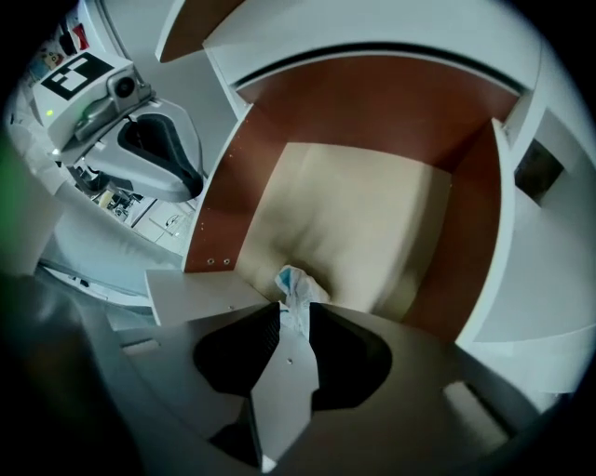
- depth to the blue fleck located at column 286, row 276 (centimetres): 18
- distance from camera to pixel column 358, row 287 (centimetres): 16
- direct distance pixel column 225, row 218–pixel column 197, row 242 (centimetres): 6
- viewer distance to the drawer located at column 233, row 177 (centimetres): 19
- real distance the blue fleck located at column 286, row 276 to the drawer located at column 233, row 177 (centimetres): 16
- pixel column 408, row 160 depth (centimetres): 14
